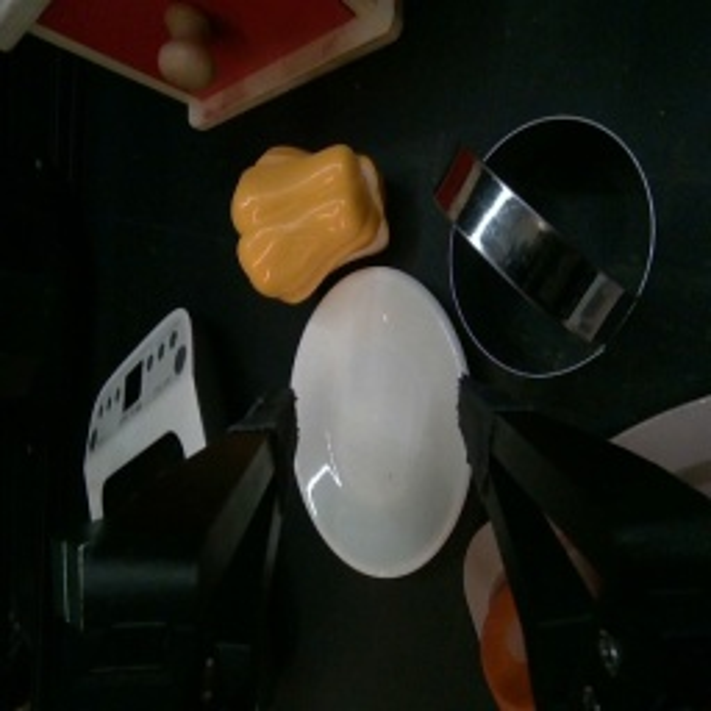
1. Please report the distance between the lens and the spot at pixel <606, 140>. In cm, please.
13.1 centimeters
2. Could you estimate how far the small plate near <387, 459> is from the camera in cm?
18.6 centimeters
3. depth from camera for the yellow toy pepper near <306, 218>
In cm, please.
17.7 centimeters
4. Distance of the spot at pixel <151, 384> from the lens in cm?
25.7 centimeters
